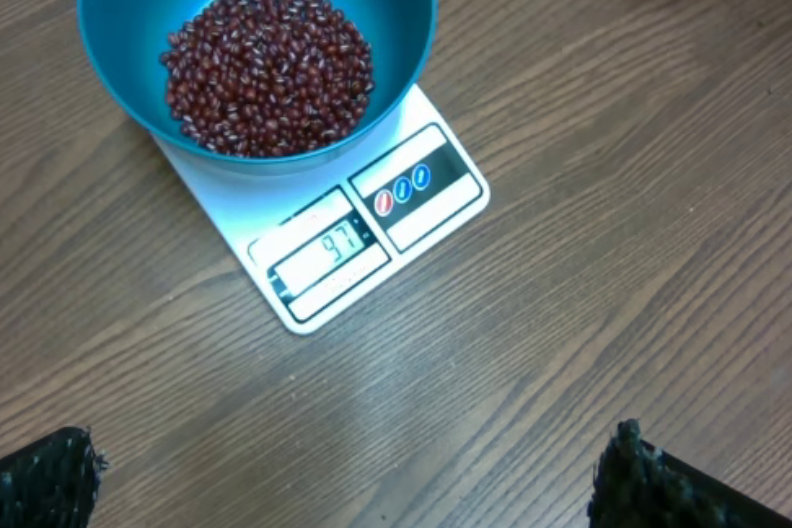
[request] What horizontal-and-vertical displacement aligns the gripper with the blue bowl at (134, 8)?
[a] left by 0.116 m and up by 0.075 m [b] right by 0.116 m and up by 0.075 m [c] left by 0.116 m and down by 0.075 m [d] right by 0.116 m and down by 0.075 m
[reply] a
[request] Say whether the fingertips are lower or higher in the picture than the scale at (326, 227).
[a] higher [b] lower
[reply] b
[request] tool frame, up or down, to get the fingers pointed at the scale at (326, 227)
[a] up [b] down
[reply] b
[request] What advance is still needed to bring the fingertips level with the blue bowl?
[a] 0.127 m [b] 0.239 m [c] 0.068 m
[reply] b
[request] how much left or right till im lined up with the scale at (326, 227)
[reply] Left by 0.017 m
